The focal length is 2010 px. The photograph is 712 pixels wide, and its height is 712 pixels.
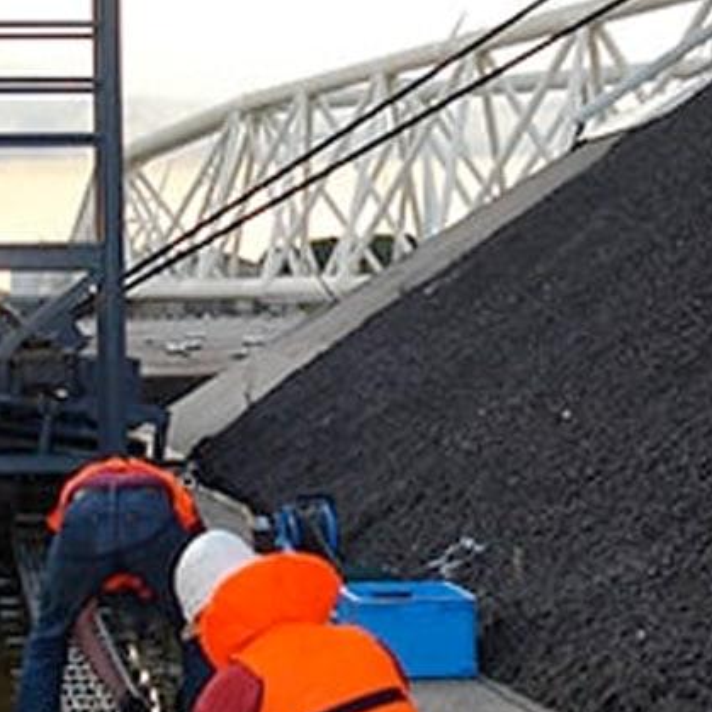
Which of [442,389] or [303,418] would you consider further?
[303,418]

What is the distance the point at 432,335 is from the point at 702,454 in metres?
5.04

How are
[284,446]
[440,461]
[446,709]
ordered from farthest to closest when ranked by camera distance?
[284,446] → [440,461] → [446,709]

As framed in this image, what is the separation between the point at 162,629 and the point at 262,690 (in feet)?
15.5

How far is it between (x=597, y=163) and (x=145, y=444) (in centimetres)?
347

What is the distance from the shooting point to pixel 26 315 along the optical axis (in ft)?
35.2

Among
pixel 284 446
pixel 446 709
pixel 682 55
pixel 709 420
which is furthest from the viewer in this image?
pixel 682 55

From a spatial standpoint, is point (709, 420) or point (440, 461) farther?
point (440, 461)

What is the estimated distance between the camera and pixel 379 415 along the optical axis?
9.81m

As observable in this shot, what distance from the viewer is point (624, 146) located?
13231mm

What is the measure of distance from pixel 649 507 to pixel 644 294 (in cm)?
253

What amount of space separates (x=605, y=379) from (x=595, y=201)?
14.3 feet

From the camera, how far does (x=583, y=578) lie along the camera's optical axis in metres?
5.76

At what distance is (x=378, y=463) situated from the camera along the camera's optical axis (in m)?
8.81

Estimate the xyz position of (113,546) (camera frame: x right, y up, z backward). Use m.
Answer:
(-0.77, -0.60, -6.34)

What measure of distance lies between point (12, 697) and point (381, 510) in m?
1.73

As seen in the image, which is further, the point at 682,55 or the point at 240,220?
the point at 682,55

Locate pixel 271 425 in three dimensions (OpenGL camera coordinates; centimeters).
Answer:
(-49, -41, -1171)

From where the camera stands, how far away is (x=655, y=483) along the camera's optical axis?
612 cm

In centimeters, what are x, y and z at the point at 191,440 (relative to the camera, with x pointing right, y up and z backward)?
(-110, -57, -1345)

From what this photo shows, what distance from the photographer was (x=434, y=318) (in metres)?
11.7

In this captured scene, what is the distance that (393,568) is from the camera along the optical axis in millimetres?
7078

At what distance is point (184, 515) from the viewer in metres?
6.45
